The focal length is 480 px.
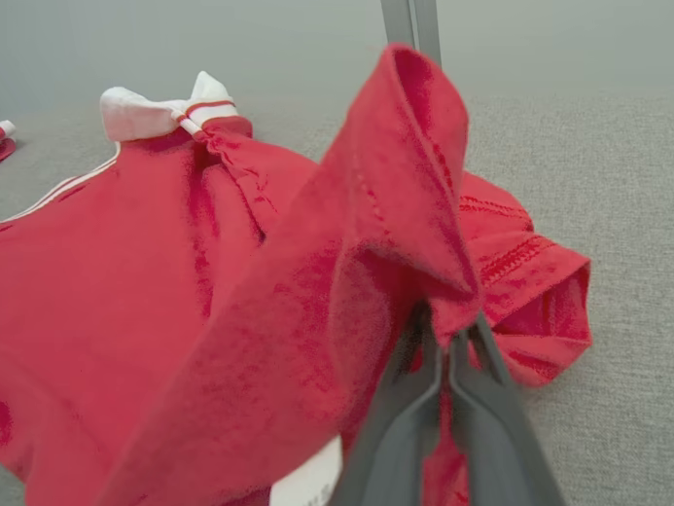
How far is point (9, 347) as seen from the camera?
24.9cm

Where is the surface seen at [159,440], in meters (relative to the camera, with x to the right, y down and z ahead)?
(-0.045, 0.049, 0.132)

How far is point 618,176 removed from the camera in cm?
25.4

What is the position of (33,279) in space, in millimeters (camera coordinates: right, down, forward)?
(-160, 15, 287)

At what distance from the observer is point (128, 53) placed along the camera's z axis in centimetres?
89.7

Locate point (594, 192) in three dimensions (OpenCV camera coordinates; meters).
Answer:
(0.142, -0.034, 0.247)

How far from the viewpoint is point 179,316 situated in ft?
0.733

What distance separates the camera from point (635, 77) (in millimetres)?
592

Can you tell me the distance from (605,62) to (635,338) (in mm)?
570

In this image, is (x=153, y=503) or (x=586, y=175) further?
(x=586, y=175)

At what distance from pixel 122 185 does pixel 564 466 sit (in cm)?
30.0

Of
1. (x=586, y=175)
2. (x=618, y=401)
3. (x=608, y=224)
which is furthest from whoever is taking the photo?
(x=586, y=175)

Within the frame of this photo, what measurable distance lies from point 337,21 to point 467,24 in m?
0.190

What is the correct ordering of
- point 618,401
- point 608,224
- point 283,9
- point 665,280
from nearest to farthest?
point 618,401
point 665,280
point 608,224
point 283,9

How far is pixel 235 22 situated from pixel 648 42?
594mm

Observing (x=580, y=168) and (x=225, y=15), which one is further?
(x=225, y=15)

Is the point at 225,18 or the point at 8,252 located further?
the point at 225,18

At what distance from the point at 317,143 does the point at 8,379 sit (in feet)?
0.745

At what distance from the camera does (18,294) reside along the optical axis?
0.281m

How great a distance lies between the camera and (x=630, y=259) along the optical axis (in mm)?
204

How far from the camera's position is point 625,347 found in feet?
0.563

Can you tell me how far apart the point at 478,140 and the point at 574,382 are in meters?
0.195

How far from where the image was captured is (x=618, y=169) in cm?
25.9
